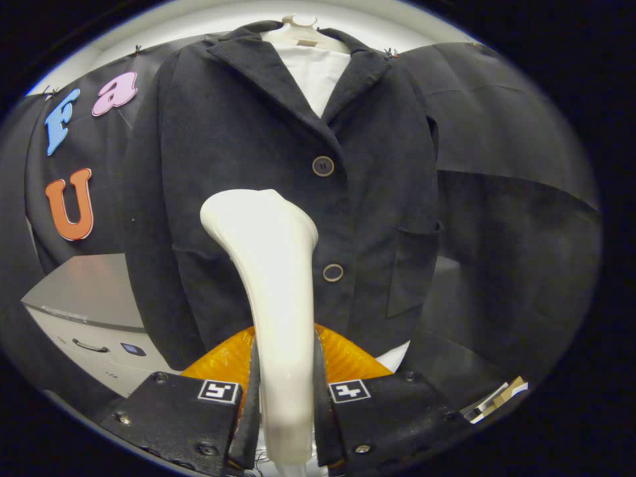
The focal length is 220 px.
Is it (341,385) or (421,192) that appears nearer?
(341,385)

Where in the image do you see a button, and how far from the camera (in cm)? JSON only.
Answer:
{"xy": [322, 165], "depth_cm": 20.0}

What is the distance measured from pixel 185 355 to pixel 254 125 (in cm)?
31.4

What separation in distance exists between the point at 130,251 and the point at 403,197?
319mm

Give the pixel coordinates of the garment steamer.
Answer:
(270, 278)

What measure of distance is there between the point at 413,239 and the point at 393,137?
14.8 cm

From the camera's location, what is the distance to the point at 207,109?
157mm

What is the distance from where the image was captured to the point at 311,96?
19.3 cm

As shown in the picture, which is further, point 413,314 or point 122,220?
point 413,314

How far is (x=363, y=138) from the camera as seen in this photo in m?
0.217

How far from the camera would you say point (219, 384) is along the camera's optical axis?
5.7 cm

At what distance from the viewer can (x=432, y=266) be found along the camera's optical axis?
0.938 ft

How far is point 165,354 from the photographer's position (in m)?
0.186

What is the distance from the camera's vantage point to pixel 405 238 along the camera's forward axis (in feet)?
0.854

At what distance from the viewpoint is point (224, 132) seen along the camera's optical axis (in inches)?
6.63

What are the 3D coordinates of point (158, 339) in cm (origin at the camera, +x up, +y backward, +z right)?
(-14.1, -18.2, -18.8)

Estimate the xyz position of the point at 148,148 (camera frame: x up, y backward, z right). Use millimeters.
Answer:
(110, -152, -167)

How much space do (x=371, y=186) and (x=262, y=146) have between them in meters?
0.128

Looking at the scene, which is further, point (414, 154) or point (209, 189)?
point (414, 154)
